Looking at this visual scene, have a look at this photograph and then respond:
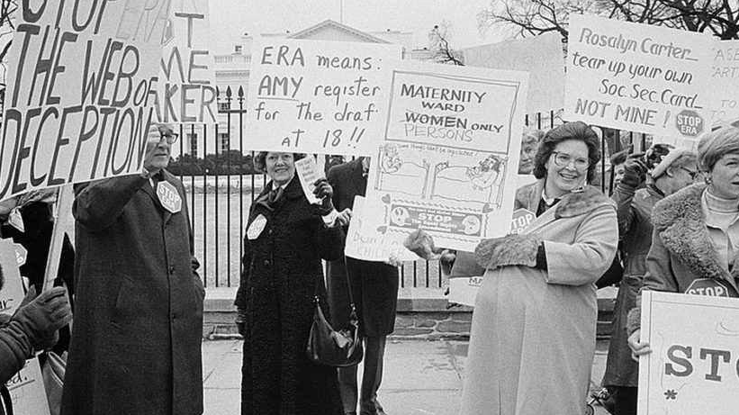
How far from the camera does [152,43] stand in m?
3.04

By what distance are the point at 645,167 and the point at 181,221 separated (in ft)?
8.22

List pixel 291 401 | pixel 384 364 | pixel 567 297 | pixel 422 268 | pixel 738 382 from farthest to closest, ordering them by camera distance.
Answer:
pixel 422 268 → pixel 384 364 → pixel 291 401 → pixel 567 297 → pixel 738 382

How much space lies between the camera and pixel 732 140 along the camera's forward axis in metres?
2.99

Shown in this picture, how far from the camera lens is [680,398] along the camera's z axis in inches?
103

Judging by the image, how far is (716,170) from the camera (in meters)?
3.02

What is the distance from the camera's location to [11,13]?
18.9 metres

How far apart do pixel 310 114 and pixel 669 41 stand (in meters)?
2.10

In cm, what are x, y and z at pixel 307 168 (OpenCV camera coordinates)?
(-31, -19, 390)

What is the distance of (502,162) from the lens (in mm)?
3312

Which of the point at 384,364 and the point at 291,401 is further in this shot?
the point at 384,364

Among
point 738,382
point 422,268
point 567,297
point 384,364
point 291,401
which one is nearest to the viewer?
point 738,382

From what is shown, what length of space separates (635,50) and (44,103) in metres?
3.34

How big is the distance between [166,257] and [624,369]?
7.40 ft

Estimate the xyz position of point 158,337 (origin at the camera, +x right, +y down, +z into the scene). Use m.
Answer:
(-0.90, 0.55, 3.33)

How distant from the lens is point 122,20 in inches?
113

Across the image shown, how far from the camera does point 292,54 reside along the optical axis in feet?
14.0

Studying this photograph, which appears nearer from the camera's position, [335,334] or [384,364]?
[335,334]

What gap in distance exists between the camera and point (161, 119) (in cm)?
355

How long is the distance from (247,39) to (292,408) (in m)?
50.0

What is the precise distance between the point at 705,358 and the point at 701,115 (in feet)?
7.59

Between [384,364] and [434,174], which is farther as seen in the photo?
[384,364]

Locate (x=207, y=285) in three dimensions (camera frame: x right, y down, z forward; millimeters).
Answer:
(-1969, 952, 9483)
